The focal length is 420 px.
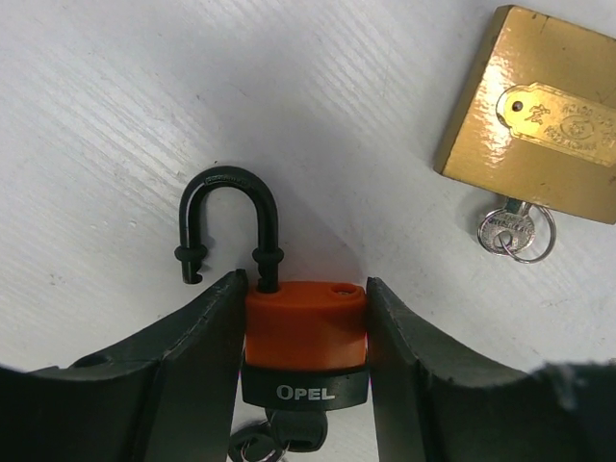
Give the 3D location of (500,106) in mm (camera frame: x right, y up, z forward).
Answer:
(56, 36, 119)

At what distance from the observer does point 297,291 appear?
14.6cm

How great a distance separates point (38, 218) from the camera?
14.0 cm

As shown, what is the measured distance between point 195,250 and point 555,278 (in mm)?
137

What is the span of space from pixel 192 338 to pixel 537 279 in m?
0.135

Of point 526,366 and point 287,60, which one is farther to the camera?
point 526,366

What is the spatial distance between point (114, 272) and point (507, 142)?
13.7 centimetres

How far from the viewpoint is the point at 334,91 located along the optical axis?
129 mm

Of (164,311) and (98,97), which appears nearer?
(98,97)

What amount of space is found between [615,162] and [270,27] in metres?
0.114

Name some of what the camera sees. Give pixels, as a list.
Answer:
- key ring [551, 243]

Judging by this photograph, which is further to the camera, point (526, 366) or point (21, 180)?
point (526, 366)

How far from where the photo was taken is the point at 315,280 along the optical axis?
0.506ft

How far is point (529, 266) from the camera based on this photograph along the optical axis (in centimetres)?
15.7

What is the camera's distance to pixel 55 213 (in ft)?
0.457

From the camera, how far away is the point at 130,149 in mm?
133

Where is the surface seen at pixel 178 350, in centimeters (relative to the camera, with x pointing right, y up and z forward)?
(-2.5, -2.3, 8.1)

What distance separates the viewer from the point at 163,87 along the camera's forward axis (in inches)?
4.97
